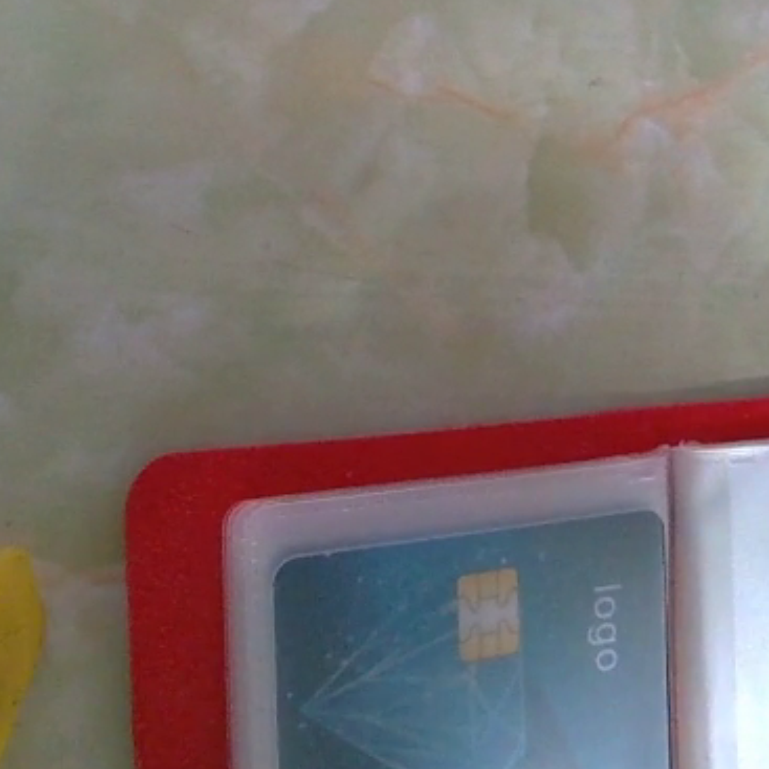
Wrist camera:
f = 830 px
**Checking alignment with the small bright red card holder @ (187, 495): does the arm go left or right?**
Left

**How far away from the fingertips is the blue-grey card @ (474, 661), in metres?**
0.022 meters

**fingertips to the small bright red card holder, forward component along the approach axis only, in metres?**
0.006 meters

